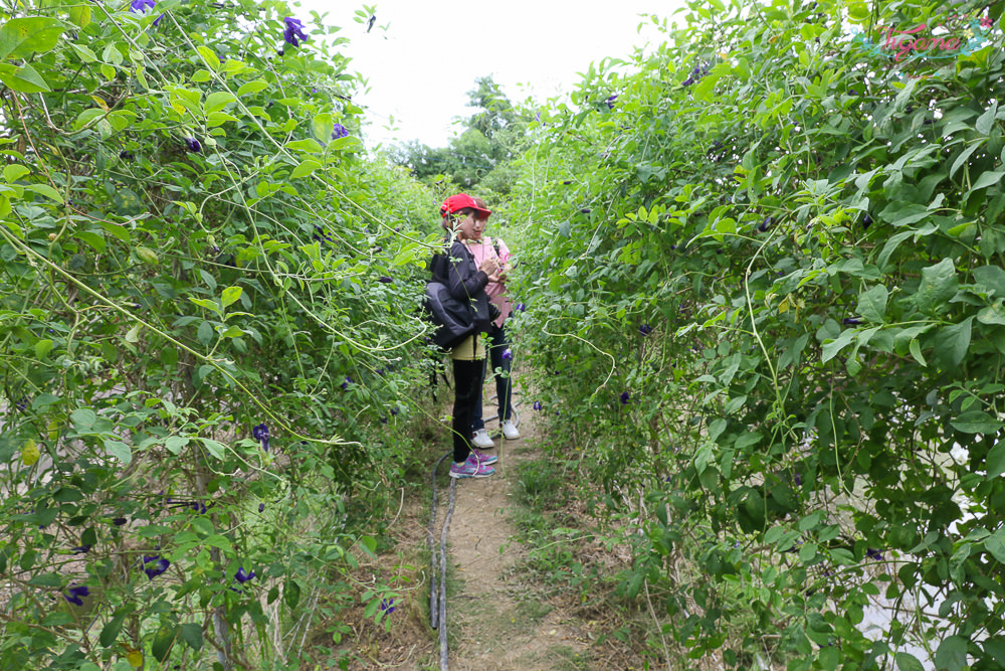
At its longest, the person in pink jacket at (x=494, y=333) measures roughly 140 centimetres.
From the image, the width of the black backpack at (x=453, y=308) is estimated at 31 centimetres.
The maximum extent of the child wearing backpack at (x=470, y=346) is roughly 150 centimetres.
A string stretched from the child wearing backpack at (x=470, y=346) to the person in pink jacket at (x=494, y=333) would measure 34 centimetres.
The distance between the lens and the child wearing backpack at (x=470, y=346) is 348 centimetres.
